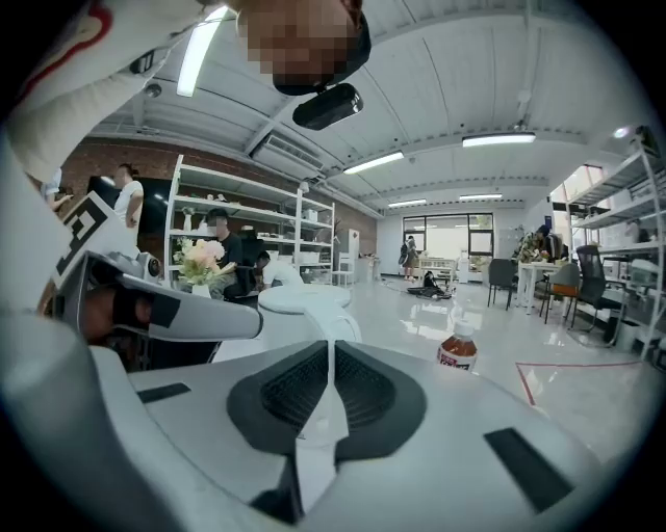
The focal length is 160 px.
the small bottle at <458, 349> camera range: 0.18 meters
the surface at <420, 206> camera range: 5.25 meters
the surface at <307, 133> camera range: 2.33 meters
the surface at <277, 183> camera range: 3.13 meters
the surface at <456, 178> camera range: 3.17 meters
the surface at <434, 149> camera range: 2.13 meters
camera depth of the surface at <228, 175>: 1.86 meters
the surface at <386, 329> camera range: 1.63 meters
